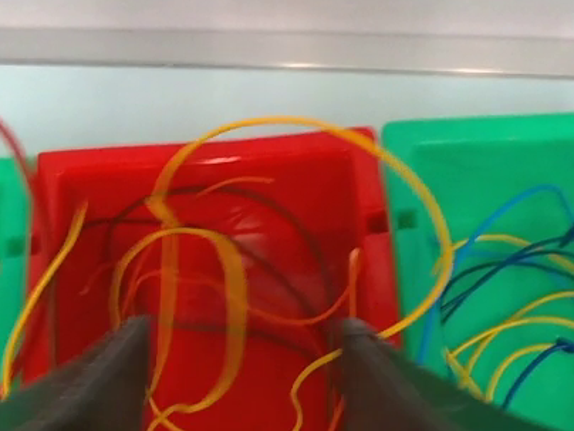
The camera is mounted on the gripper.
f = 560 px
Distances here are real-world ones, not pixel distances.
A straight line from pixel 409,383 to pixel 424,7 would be 24.7 centimeters long.
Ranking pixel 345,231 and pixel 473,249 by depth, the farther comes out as pixel 473,249.
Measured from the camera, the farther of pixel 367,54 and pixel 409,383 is pixel 367,54.
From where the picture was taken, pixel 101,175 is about 19.4 centimeters away.
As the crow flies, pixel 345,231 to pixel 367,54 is 14.3 centimeters.
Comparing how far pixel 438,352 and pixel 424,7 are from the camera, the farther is pixel 424,7.
